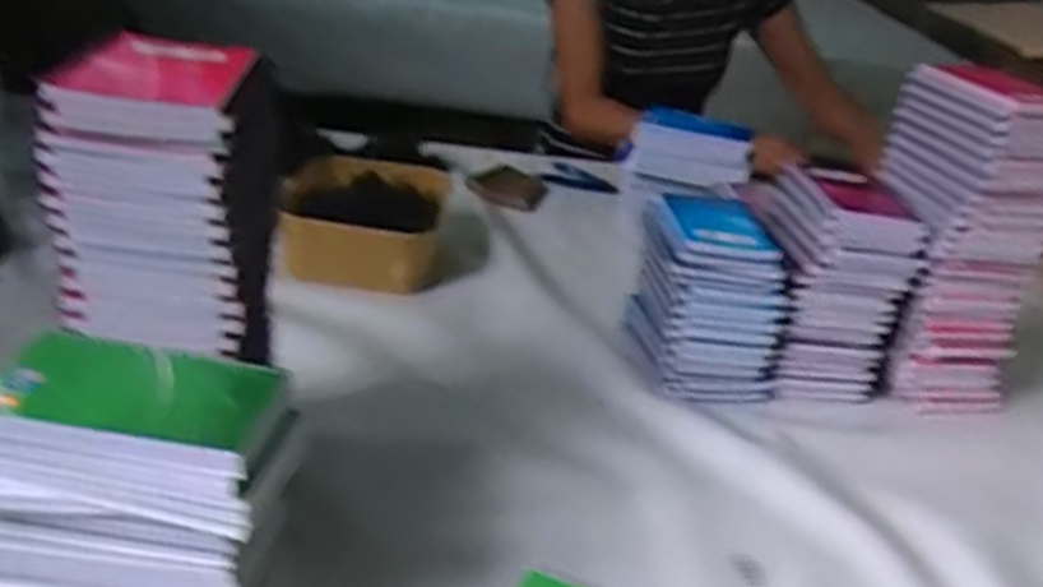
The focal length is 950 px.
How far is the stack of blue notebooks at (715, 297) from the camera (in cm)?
84.7
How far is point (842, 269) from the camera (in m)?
0.800
